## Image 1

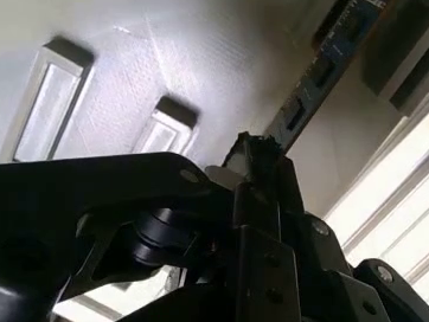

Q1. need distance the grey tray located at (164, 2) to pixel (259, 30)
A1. Around 3.7 centimeters, point to point.

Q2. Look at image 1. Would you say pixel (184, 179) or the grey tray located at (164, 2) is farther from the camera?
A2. The grey tray located at (164, 2), it's more distant.

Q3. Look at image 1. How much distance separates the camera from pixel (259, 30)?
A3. It's 18.1 centimeters away.

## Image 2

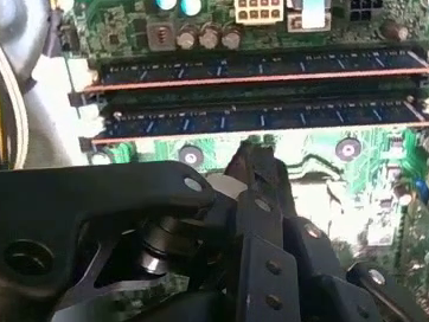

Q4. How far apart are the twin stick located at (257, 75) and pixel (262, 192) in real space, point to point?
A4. Somewhere around 6.5 centimeters.

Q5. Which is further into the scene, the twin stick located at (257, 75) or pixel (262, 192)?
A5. The twin stick located at (257, 75) is deeper.

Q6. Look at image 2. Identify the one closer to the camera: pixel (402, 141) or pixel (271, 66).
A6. Pretty sure it's pixel (271, 66).

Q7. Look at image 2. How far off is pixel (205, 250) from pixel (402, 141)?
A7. About 14.2 centimeters.

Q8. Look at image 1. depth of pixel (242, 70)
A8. Maybe 18.8 centimeters.

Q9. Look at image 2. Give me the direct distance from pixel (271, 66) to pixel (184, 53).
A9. Close to 3.8 centimeters.

